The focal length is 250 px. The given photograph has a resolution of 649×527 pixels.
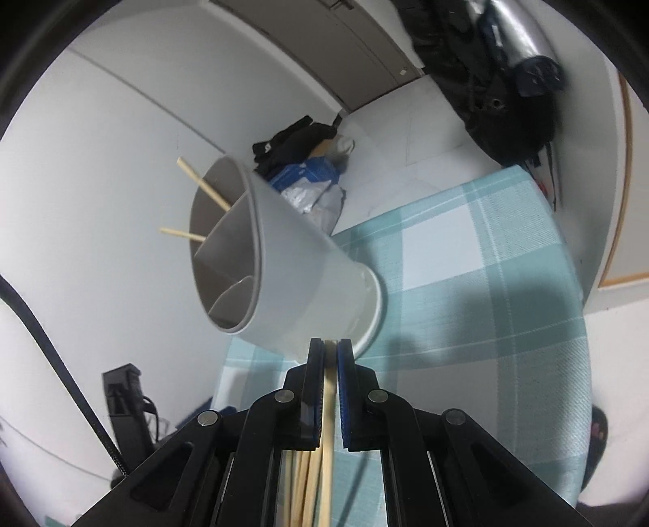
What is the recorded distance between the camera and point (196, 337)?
0.97m

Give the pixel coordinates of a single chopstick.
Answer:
(329, 389)

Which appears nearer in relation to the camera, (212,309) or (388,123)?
(212,309)

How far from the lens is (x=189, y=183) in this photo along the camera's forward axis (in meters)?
1.01

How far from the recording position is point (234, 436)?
61 mm

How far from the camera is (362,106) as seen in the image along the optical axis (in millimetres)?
2038

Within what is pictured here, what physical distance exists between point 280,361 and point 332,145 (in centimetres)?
144.7

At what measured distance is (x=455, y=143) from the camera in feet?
2.91

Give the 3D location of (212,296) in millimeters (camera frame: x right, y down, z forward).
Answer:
(-103, 13, 199)

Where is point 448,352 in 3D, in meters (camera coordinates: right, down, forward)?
(0.081, 0.050, 0.156)

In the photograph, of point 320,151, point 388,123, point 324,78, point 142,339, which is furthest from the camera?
point 324,78

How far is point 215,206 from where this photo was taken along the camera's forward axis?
20.0 centimetres

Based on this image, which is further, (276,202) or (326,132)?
(326,132)

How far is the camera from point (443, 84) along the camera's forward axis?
0.27 m

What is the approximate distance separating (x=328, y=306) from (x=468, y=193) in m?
0.17

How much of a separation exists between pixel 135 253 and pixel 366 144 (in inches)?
57.97

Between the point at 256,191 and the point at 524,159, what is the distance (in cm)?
45.1

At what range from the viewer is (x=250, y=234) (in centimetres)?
17.4
